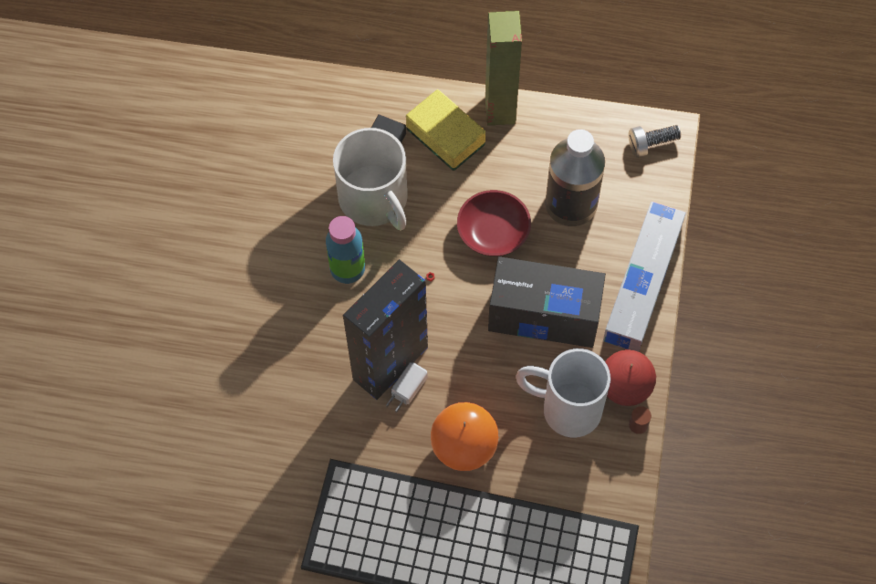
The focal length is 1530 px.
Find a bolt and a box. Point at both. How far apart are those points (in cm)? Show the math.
Bolt: at (651, 138), depth ≈ 191.4 cm
Box: at (503, 67), depth ≈ 183.4 cm
Gap across the image ≈ 20.3 cm
Depth gap = 191.4 - 183.4 = 8.0 cm
Straight-line distance = √(gap across the image² + depth gap²) = √(20.3² + 8.0²) = 21.8 cm
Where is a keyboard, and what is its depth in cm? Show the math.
Position in the image: (456, 535)
Opposite edges: (315, 514), (629, 581)
Size in the image = √((629 - 315)² + (581 - 514)²) = 321 px
True size ≈ 35.7 cm
Distance = focal length × true size / size in the image = 1530 × 35.7 / 321 = 170.2 cm
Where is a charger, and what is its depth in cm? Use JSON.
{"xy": [408, 384], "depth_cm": 178.2}
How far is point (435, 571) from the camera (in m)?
1.693
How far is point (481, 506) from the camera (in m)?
1.722
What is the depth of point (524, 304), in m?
1.763
